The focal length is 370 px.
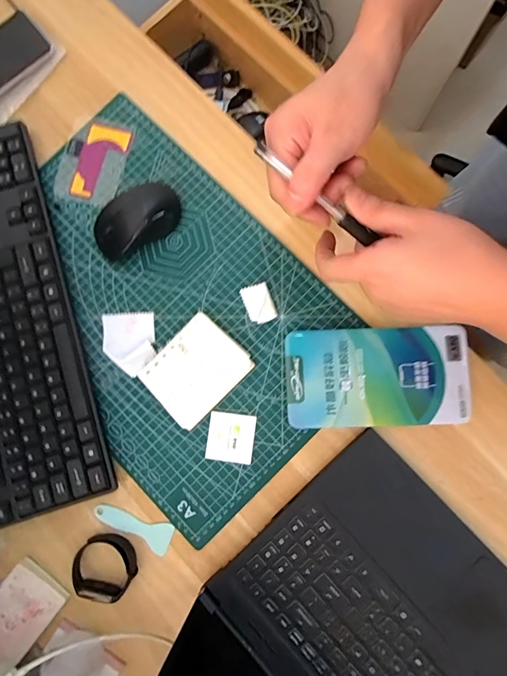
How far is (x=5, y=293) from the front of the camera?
40.5cm

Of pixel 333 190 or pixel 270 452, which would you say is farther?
pixel 270 452

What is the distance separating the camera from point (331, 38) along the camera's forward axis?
1.133 meters

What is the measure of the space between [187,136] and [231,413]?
328mm

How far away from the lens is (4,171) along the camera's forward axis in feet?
1.379

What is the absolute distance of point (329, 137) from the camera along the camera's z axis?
9.57 inches

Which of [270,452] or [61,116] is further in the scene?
[61,116]

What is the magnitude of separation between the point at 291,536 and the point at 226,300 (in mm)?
256

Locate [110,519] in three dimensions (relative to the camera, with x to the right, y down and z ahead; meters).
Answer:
(-0.154, 0.195, 0.399)

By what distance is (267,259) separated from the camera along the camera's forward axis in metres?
0.420

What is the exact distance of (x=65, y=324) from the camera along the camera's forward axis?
405 mm

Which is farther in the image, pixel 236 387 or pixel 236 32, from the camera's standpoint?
pixel 236 32

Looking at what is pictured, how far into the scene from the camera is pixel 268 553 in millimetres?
372

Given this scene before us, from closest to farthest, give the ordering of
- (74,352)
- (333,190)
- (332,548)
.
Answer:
(333,190) → (332,548) → (74,352)

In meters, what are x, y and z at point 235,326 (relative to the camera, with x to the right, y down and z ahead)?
(-0.020, -0.012, 0.413)

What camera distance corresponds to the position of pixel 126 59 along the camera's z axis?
0.469m

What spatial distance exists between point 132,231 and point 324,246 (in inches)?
8.42

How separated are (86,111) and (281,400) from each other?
42.3 cm

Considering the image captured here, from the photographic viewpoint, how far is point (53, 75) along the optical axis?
1.509ft

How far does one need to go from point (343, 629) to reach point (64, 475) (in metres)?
0.316

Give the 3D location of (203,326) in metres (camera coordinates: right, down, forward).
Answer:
(-0.054, -0.013, 0.405)

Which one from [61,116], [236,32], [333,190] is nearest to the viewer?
[333,190]

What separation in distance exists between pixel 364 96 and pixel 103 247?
0.302m
